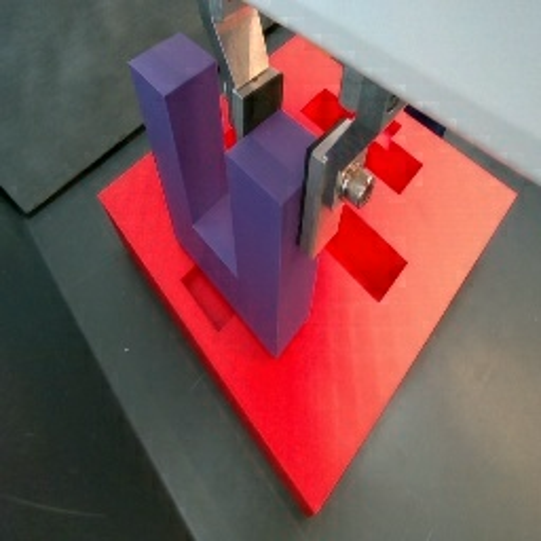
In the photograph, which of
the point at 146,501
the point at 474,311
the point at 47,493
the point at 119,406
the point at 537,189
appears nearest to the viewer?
the point at 47,493

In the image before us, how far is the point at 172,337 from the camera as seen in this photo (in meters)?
0.27

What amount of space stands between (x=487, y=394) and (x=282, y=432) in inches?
6.46

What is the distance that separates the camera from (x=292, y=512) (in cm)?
21.5

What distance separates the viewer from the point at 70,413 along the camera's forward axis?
0.652 ft

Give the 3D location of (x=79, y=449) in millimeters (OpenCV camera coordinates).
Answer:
(-104, 75, 185)

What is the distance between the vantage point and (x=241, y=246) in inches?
6.34

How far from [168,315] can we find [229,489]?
0.371 feet

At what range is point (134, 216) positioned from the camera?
250mm

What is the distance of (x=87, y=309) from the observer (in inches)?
11.02

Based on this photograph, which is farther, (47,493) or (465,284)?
(465,284)

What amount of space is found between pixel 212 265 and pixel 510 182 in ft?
0.99

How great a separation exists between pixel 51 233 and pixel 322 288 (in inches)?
10.33

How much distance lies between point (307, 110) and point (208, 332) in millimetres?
182

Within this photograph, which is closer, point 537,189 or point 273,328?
point 273,328

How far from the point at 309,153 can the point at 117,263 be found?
0.23m

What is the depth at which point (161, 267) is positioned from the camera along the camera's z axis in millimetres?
231

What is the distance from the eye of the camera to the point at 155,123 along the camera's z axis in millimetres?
172

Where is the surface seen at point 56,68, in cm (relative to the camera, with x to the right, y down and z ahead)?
(-20.3, -14.9, 31.9)

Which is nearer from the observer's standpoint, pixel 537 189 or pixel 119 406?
pixel 119 406

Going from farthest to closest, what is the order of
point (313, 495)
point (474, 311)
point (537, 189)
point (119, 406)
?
point (537, 189) → point (474, 311) → point (119, 406) → point (313, 495)

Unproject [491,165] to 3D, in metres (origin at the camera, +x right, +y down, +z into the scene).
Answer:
(0.229, -0.081, 0.330)

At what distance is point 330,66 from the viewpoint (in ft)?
1.03
